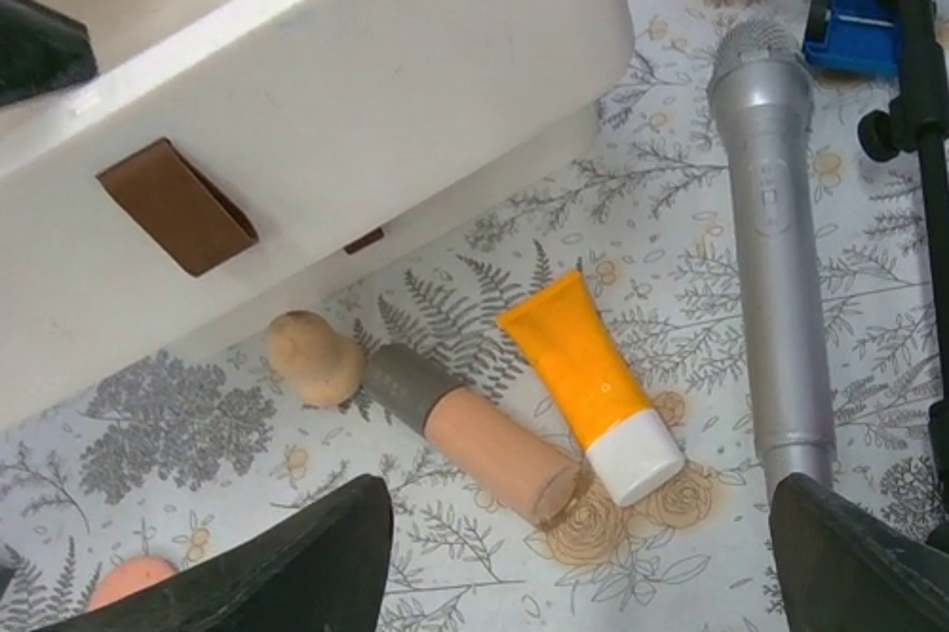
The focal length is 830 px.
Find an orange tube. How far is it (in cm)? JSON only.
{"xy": [584, 374], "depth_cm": 35.9}
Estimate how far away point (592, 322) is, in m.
0.37
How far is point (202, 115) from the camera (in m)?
0.20
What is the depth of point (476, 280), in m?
0.42
